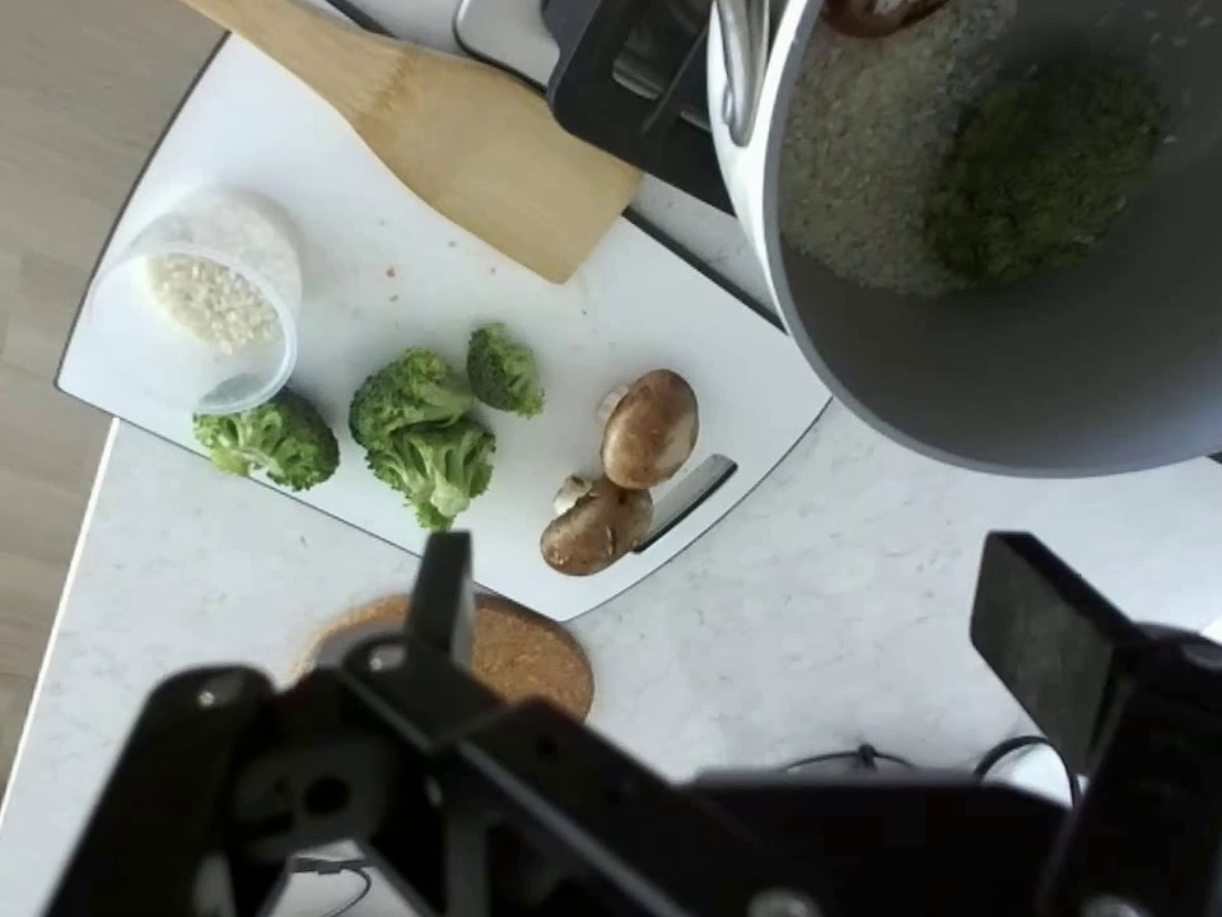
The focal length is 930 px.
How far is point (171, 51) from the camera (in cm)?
122.8
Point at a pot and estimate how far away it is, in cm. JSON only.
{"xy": [1113, 367], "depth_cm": 28.3}
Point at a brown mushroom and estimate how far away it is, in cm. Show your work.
Location: (648, 441)
Edges: (613, 481), (688, 385)
Size in pixels = sqrt((688 - 613)**2 + (481 - 385)**2) = 122 px
Real size ~ 5.3 cm
Depth = focal length * real size / size in pixels = 930 * 5.3 / 122 = 40.4 cm
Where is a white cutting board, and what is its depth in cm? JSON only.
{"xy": [411, 282], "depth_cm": 38.5}
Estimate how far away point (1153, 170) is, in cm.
29.7
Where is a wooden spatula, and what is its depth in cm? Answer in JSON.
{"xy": [456, 125], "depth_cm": 33.8}
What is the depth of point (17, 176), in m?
1.323
